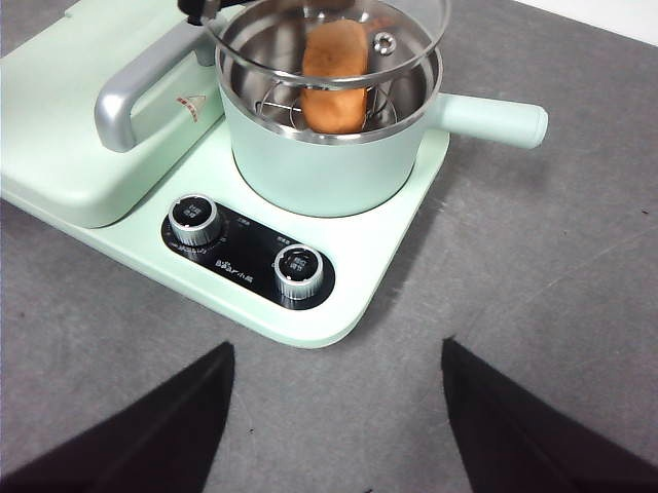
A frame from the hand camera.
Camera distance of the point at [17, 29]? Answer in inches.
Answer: Roughly 21.3 inches.
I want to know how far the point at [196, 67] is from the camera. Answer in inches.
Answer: 14.7 inches or so.
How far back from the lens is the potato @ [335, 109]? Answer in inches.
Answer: Around 12.9 inches.
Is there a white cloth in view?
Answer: No
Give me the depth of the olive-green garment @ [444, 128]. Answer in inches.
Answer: I can't see the olive-green garment here.
